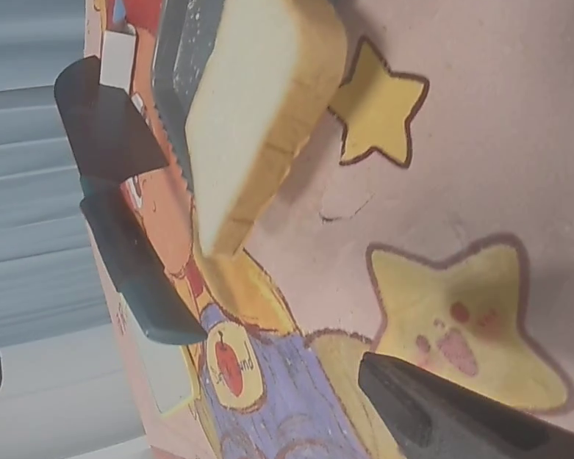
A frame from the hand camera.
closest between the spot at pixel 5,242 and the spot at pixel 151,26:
The spot at pixel 151,26.
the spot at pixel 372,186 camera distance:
4.6 inches.
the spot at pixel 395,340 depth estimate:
4.8 inches.
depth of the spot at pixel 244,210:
4.8 inches.
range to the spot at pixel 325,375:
6.2 inches.
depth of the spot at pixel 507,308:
3.5 inches.
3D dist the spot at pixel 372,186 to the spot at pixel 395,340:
1.9 inches.
